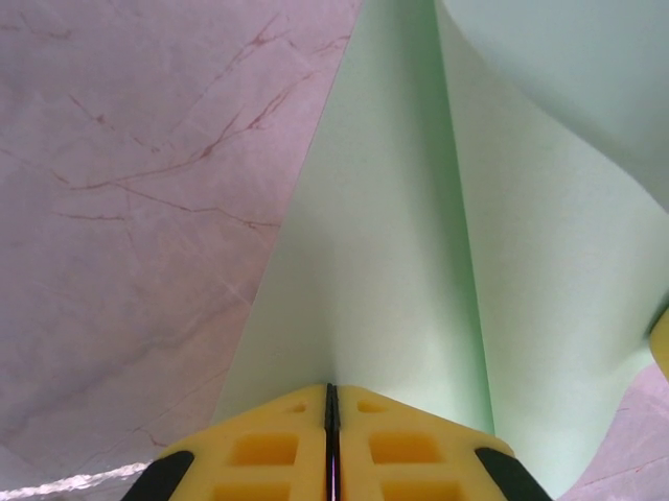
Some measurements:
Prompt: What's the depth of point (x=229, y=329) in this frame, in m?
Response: approx. 0.077 m

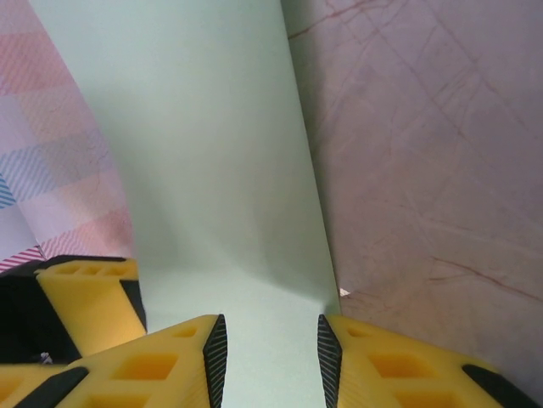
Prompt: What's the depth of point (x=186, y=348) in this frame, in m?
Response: approx. 0.070 m

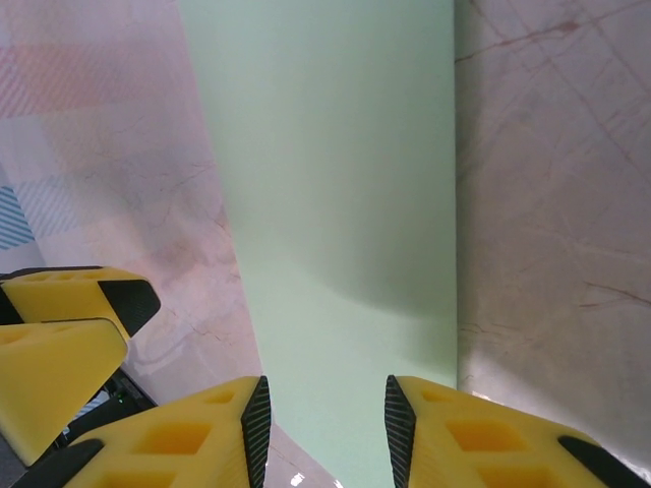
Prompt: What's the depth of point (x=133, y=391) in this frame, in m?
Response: approx. 0.429 m

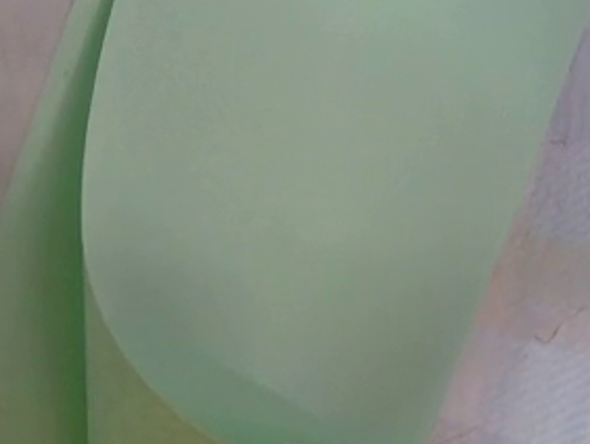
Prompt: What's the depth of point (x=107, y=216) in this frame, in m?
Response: approx. 0.071 m

